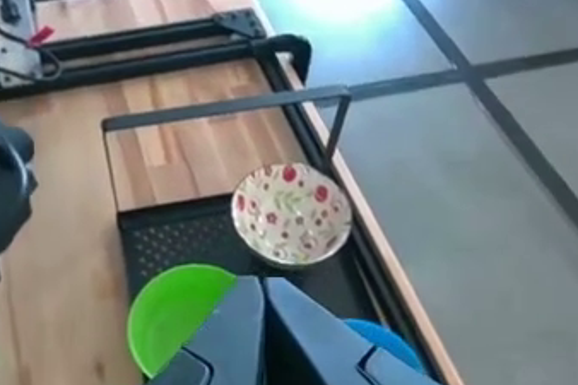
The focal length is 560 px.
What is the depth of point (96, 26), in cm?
78.0
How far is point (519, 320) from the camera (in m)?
1.47
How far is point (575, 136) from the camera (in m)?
1.89
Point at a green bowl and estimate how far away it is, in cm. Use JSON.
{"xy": [176, 300], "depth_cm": 52.9}
